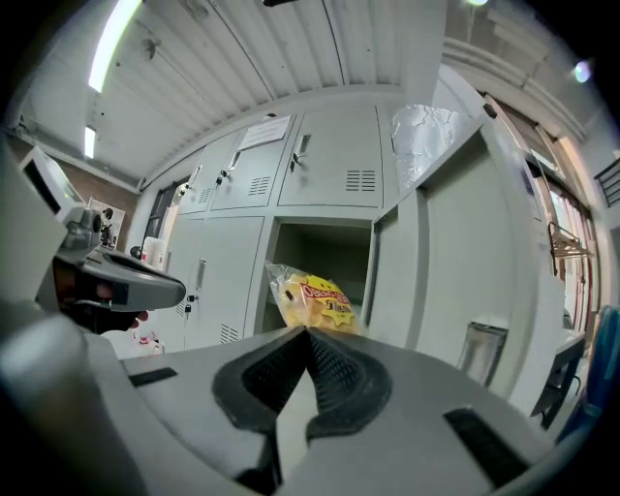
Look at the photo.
camera proximity the point at column 269, row 150 vs the point at column 333, row 185: point at column 333, row 185
distance camera to the point at column 383, row 272 (m): 0.25
the point at column 431, row 174 depth from viewpoint (m): 0.12
